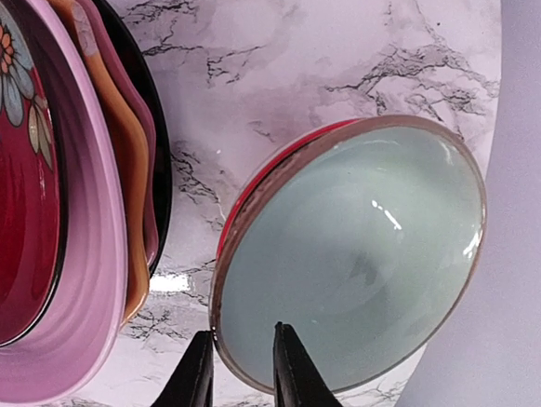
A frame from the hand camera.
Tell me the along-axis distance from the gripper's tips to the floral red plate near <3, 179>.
about 0.8 in
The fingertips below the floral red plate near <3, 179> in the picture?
yes
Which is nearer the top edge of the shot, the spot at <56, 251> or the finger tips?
the spot at <56, 251>
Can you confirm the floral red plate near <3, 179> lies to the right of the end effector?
no
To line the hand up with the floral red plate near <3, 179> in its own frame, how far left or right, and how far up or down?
left: 3.3 in, then up: 1.9 in
